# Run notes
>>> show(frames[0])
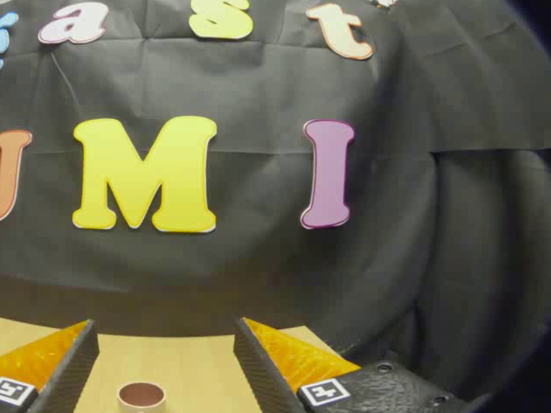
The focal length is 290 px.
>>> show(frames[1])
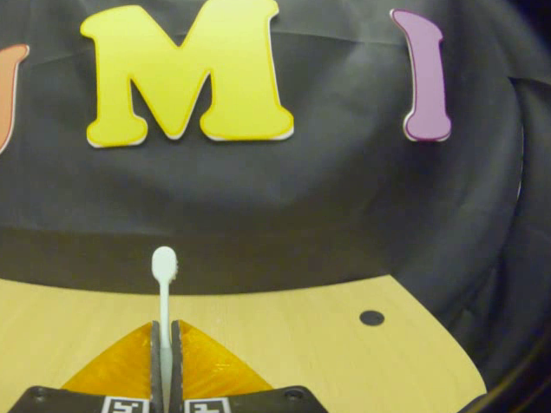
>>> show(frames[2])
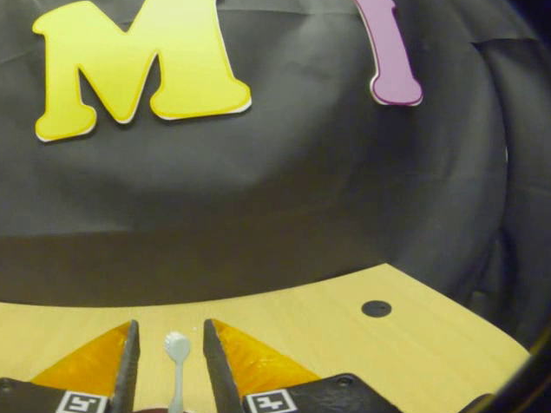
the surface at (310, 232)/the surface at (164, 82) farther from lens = The surface at (310, 232)
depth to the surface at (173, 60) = 0.39 m
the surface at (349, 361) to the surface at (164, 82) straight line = 0.52 m
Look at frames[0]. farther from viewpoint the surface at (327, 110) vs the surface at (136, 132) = The surface at (327, 110)
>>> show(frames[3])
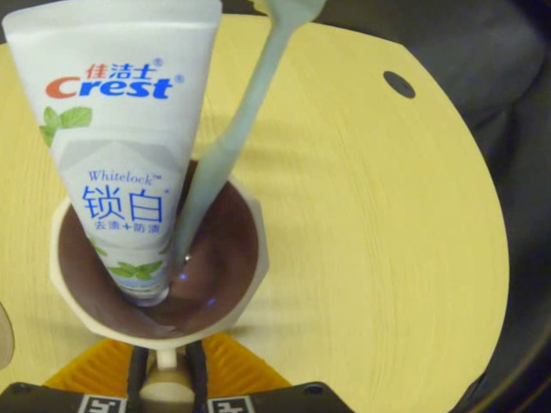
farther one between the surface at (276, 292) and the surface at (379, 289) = The surface at (379, 289)
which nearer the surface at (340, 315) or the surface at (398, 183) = The surface at (340, 315)
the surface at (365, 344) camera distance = 0.21 m
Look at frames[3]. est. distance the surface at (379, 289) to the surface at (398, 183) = 0.12 m
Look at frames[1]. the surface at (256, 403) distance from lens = 0.07 m
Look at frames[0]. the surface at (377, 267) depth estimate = 0.85 m
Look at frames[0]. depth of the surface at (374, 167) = 0.83 m
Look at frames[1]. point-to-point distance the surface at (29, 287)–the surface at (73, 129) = 0.42 m
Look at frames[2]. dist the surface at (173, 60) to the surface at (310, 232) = 0.40 m
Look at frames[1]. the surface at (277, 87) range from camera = 0.46 m
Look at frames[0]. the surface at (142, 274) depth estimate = 0.62 m
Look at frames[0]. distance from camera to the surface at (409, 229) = 0.89 m
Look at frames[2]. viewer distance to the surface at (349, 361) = 0.32 m
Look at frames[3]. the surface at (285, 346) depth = 0.18 m
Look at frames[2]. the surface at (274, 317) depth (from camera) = 0.44 m
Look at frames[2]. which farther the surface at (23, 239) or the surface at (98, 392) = The surface at (23, 239)
